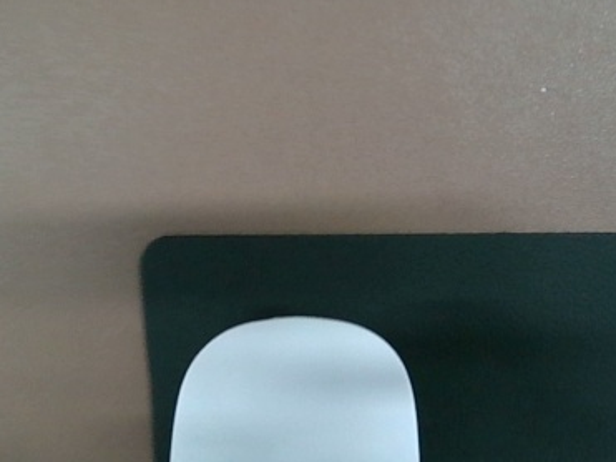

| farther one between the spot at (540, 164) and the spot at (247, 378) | spot at (540, 164) |
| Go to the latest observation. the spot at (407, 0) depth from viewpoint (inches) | 7.4 |
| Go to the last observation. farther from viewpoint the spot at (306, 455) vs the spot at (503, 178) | spot at (503, 178) |
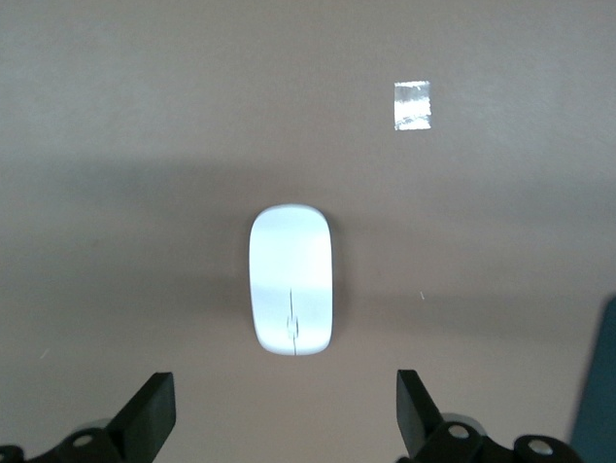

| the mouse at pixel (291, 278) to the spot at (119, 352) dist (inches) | 6.5 |
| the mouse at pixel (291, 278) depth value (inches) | 10.7 |
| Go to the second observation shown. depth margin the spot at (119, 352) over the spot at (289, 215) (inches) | 1.7 |
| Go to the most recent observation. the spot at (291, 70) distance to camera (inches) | 9.9 |
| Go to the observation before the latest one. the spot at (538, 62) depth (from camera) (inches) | 7.3 |
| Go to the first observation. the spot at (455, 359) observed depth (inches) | 7.9 |
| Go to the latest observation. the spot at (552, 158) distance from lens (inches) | 10.0 |
